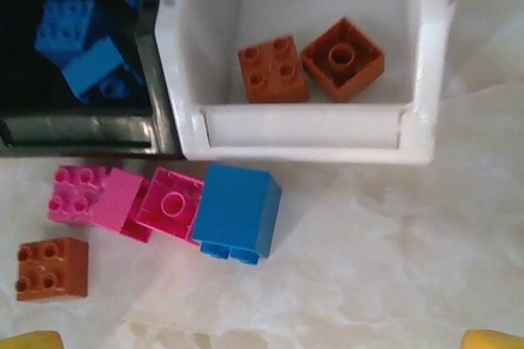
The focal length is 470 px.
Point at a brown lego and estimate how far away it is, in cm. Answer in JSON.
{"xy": [53, 267], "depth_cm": 25.3}
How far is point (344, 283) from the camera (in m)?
0.23
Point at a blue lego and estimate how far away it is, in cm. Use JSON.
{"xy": [237, 210], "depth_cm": 22.5}
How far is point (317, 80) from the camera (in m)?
0.25
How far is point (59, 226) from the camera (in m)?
0.28
